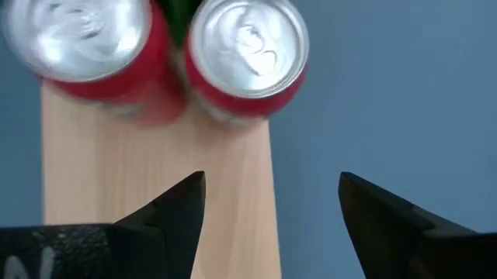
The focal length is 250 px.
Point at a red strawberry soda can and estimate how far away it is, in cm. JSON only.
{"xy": [245, 53], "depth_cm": 11.2}
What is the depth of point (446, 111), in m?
0.32
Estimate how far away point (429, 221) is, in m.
0.07
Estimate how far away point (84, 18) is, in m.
0.10
